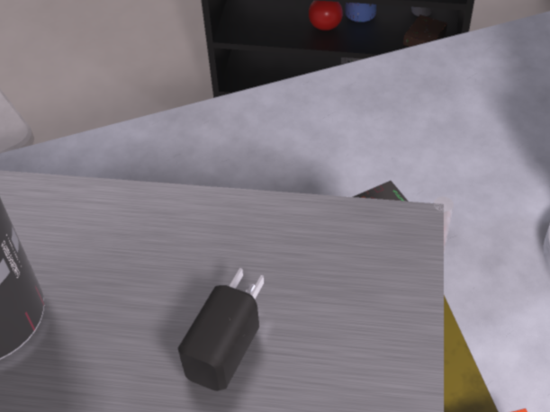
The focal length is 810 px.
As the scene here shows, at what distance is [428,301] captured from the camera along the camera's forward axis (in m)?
0.455

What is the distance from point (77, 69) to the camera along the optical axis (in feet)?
7.875

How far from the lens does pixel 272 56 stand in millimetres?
2143

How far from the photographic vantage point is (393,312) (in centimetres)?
45.1

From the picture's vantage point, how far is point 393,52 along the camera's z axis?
108.9cm

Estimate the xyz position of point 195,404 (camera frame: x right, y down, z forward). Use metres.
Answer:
(-0.041, 0.102, 0.420)

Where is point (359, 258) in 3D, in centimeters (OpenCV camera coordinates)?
(5.0, 3.1, 47.6)

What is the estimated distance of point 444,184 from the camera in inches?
36.74

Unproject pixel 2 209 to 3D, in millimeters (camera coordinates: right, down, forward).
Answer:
(-133, 2, 399)

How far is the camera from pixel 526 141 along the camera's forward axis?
3.192 feet

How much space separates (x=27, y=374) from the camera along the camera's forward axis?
0.435 m

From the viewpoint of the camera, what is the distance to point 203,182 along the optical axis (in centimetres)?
95.0
